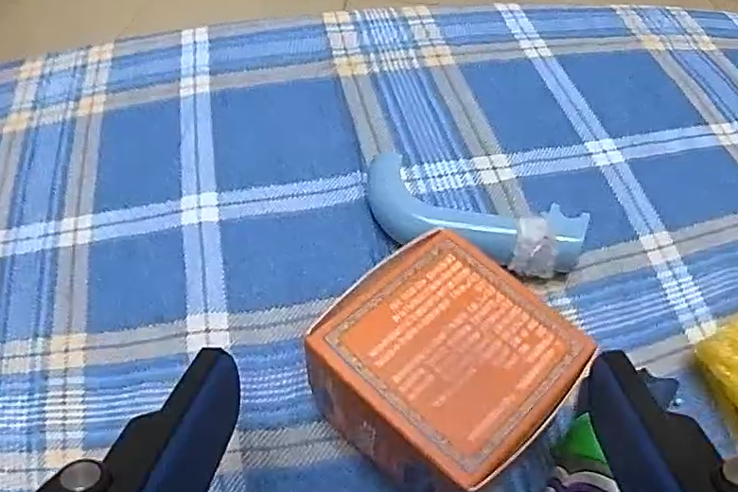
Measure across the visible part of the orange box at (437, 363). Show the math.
Actual size ~ 5.0 cm
Opposite edges: (349, 290), (532, 442)
Apparent size = sqrt((532 - 349)**2 + (442 - 290)**2) = 238 px
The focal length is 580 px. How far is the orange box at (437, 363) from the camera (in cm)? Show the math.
Depth = focal length * actual size / apparent size = 580 * 5.0 / 238 = 12.2 cm
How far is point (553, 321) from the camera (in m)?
0.124
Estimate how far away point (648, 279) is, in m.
0.186
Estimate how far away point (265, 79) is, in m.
0.235
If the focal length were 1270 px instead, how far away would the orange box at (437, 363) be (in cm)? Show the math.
Depth = focal length * actual size / apparent size = 1270 * 5.0 / 238 = 26.7 cm
